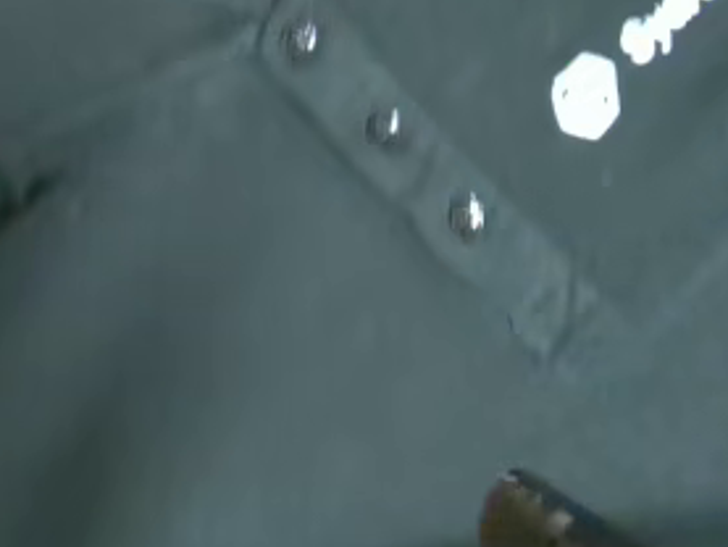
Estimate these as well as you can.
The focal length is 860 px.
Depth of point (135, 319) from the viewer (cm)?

about 25.6 cm

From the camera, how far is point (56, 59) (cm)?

about 23.5 cm

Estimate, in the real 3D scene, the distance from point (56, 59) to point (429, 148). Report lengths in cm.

about 11.9 cm

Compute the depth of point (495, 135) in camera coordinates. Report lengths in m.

about 0.284 m

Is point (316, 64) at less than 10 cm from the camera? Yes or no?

no

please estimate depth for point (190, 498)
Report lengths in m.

about 0.272 m

